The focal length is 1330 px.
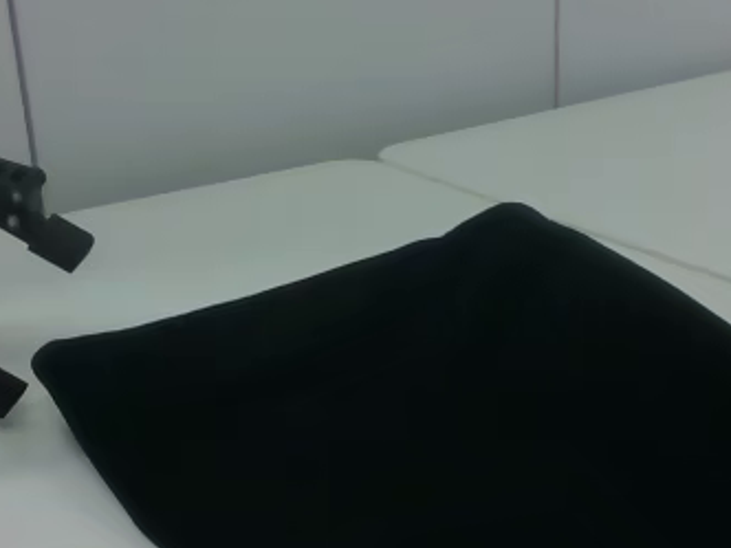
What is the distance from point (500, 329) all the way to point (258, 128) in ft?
1.22

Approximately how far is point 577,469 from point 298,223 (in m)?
0.32

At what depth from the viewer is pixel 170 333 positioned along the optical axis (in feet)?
1.79

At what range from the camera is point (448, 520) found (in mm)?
413

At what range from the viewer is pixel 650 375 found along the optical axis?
0.51m

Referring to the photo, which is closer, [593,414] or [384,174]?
[593,414]

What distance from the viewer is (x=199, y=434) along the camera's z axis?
18.41 inches

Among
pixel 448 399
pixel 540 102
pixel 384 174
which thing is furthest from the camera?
pixel 540 102

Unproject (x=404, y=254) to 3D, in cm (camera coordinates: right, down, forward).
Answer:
(1.8, -0.9, 62.0)

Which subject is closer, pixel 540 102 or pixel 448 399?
pixel 448 399

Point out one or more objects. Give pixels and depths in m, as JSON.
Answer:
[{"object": "shirt", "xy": [529, 487], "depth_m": 0.431}]

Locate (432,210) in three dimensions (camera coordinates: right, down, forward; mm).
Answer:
(37, -35, 739)

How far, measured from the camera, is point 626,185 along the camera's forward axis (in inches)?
29.92

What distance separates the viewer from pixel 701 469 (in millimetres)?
440

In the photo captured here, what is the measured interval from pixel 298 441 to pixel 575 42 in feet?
1.94

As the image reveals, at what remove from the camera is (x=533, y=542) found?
399 millimetres

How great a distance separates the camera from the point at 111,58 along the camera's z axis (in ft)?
2.68

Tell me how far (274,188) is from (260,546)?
42.8 cm
